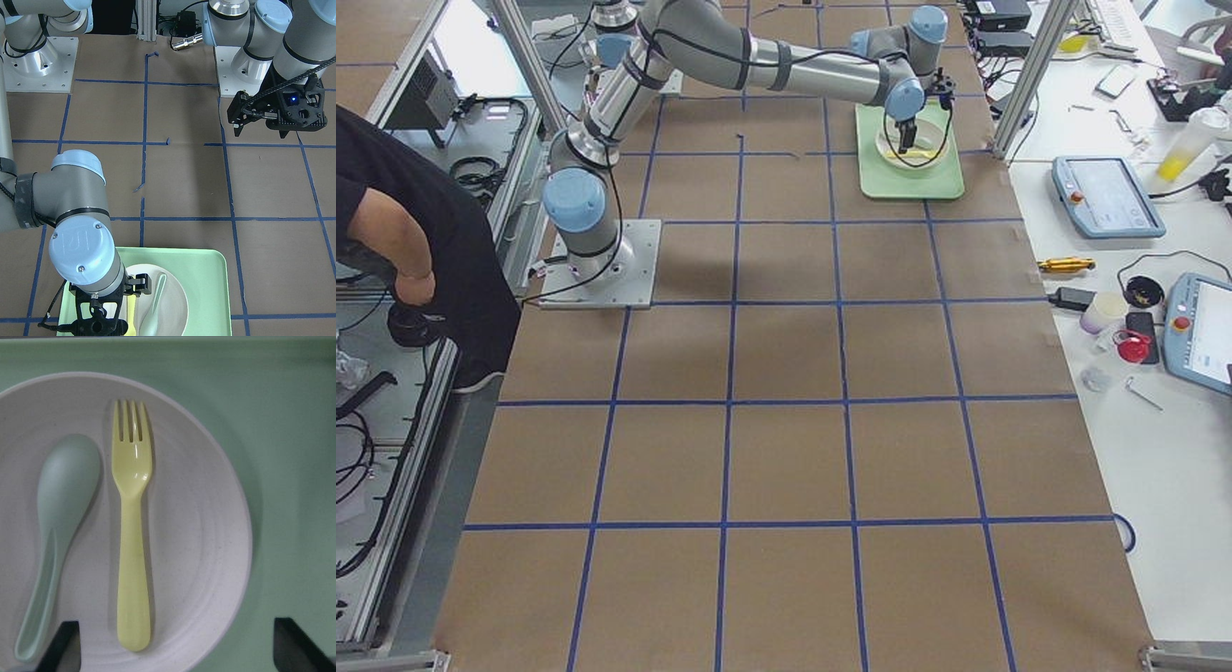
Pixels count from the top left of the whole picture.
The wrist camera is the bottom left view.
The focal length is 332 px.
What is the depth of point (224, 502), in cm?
20.3
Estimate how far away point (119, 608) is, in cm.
22.1
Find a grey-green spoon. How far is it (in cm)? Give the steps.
Position in the image: (59, 529)
Edges: (24, 659), (80, 435)
Span in the image = sqrt((80 - 24)**2 + (659 - 435)**2) = 231 px
Real span ~ 15.6 cm
Depth = focal length * real span / span in the image = 332 * 15.6 / 231 = 22.4 cm
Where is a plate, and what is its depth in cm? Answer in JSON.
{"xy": [206, 550], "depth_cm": 21.8}
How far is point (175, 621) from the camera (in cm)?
22.6
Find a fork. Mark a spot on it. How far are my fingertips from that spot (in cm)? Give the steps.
Where the fingertips would meet: pixel (174, 628), depth ~ 16.0 cm
Fork: pixel (134, 550), depth ~ 21.3 cm
Ahead = object depth - fingertip depth = 21.3 - 16.0 = 5.3 cm
Right of the fingertips ~ -2.2 cm
Down from the fingertips ~ -3.1 cm
Total distance = sqrt(ahead**2 + right**2 + down**2) = sqrt(5.3**2 + (-2.2)**2 + (-3.1)**2) = 6.5 cm
